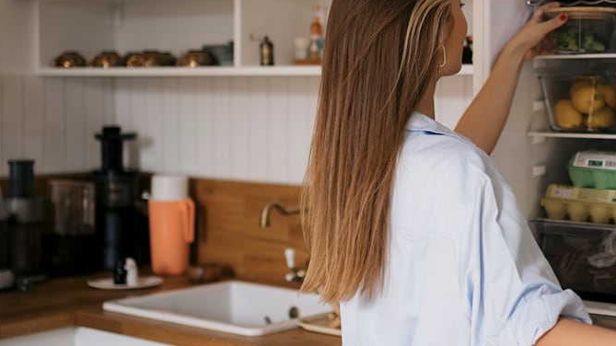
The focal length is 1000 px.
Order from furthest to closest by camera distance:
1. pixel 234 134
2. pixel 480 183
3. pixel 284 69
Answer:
pixel 234 134
pixel 284 69
pixel 480 183

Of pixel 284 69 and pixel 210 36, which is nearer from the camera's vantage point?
pixel 284 69

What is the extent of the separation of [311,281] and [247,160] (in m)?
1.56

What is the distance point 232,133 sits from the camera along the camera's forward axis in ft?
10.0

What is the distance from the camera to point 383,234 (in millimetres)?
1369

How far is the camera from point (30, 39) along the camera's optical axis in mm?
3204

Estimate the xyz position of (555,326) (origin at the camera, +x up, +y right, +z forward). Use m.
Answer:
(-0.19, 0.30, 1.20)

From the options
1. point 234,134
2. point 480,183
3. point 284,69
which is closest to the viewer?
point 480,183

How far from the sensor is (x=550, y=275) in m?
1.29

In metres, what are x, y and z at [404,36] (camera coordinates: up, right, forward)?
(0.19, 0.13, 1.36)

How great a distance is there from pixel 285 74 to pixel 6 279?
0.99 metres

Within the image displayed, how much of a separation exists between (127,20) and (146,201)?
1.94 feet

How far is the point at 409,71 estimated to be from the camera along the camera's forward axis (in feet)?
4.50

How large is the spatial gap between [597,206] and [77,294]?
1520 millimetres

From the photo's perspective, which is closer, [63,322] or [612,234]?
[612,234]

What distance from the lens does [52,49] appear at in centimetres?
321

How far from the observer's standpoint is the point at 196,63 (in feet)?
9.10

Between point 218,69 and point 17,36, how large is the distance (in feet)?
2.69

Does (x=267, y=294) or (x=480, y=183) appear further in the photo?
(x=267, y=294)

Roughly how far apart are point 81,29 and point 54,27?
9cm

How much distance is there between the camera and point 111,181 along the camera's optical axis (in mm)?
3129

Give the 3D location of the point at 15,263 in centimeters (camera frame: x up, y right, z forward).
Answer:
(-26, -83, 291)

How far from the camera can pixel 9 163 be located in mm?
2896
